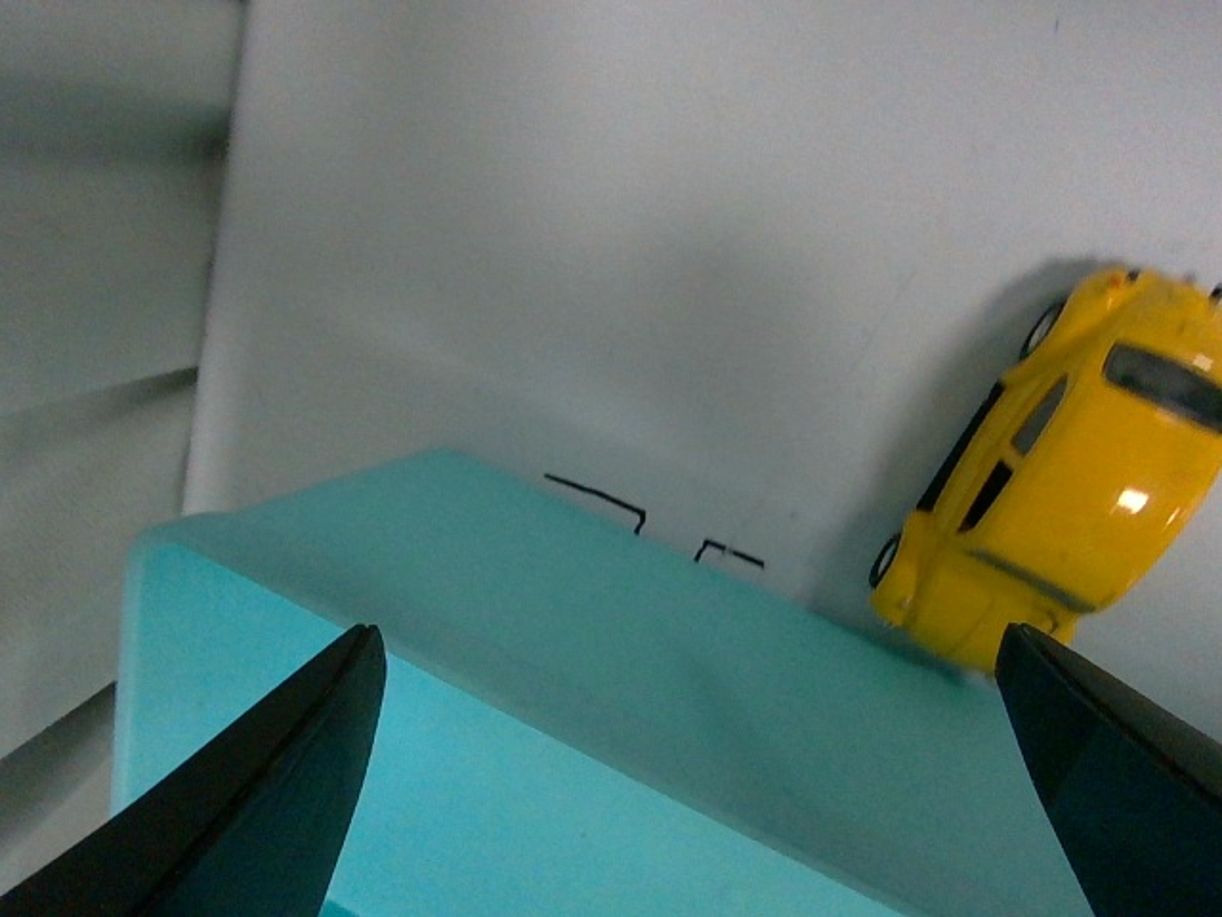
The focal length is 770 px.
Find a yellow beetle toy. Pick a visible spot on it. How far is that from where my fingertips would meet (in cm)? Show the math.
Where the fingertips would meet: pixel (677, 630), depth: about 10.2 cm
Yellow beetle toy: pixel (1054, 480), depth: about 14.9 cm
Ahead = object depth - fingertip depth = 14.9 - 10.2 = 4.7 cm
Right of the fingertips: about 7.8 cm
Down from the fingertips: about -1.9 cm
Total distance = sqrt(ahead^2 + right^2 + down^2) = sqrt(4.7^2 + 7.8^2 + (-1.9)^2) = 9.3 cm
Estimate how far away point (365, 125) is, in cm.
22.1
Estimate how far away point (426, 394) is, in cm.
23.7
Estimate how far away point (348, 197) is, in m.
0.230
